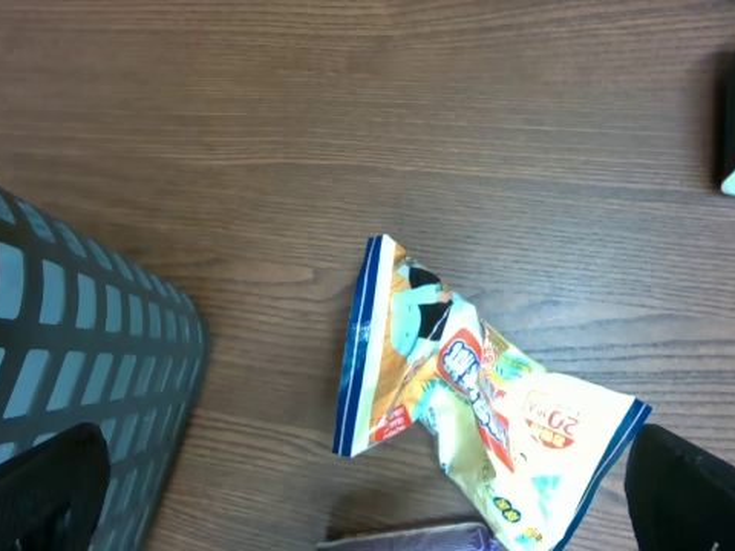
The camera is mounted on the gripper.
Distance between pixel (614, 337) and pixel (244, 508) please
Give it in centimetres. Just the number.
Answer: 30.1
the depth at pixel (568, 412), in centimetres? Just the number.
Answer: 31.8
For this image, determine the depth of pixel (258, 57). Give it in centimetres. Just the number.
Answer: 44.3
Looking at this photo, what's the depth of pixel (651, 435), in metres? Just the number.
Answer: 0.089
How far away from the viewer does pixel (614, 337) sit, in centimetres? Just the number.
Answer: 35.9
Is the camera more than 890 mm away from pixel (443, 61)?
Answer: No.
